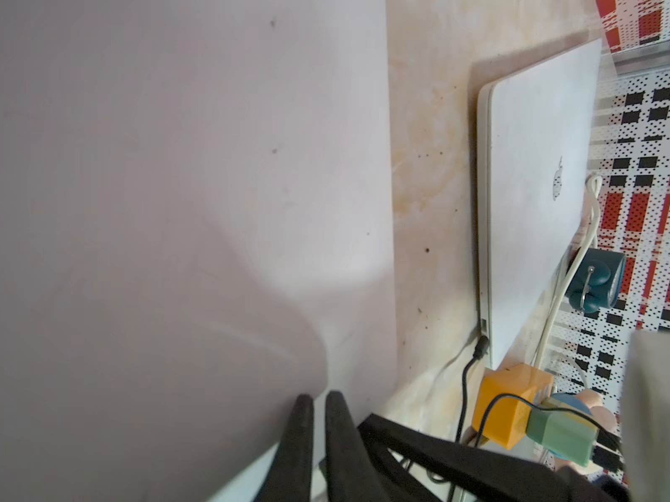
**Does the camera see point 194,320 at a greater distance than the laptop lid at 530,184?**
no

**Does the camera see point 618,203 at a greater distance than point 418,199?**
yes

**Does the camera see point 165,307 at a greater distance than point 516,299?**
no

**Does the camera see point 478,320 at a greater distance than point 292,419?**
yes

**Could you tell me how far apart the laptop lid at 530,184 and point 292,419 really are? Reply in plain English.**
The 3D distance between the laptop lid at 530,184 and point 292,419 comes to 23.9 cm.

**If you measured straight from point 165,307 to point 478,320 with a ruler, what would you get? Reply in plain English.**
distance from point 165,307 to point 478,320 is roughly 22.7 cm

